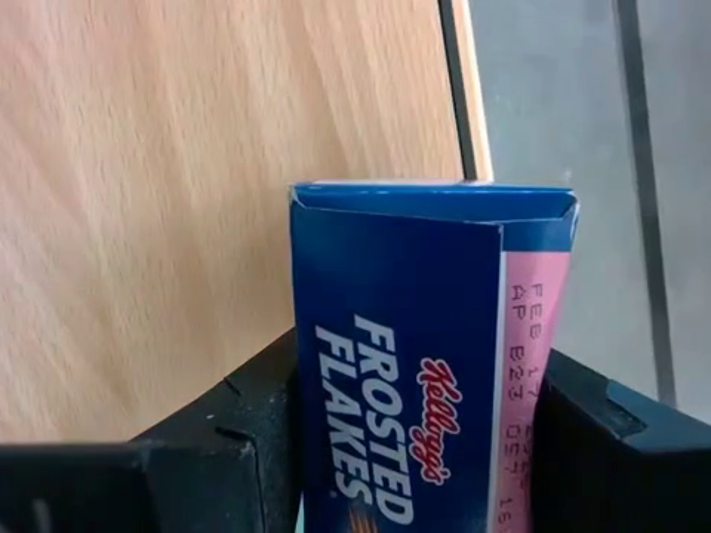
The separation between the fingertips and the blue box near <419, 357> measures 3.9 cm.
